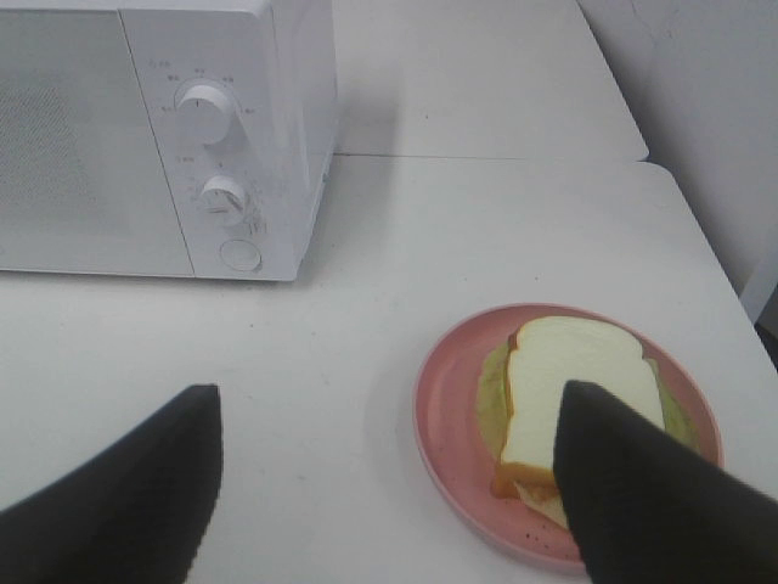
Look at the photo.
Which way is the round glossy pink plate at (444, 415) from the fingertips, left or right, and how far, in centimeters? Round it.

5 centimeters right

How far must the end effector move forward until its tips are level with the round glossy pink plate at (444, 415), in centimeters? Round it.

~28 centimeters

